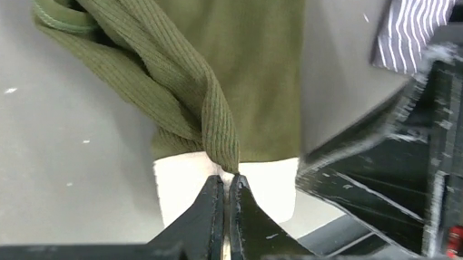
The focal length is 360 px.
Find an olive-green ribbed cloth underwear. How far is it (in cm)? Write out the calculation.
Position in the image: (181, 12)
Edge pixels: (64, 47), (300, 47)
Span in the image = 300 - 64 = 236 px
Real span ≈ 12.0 cm
Distance = focal length * real span / span in the image = 360 * 12.0 / 236 = 18.3 cm
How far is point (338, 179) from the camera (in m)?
0.183
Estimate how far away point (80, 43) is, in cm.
14.6
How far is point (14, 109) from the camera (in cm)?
16.2
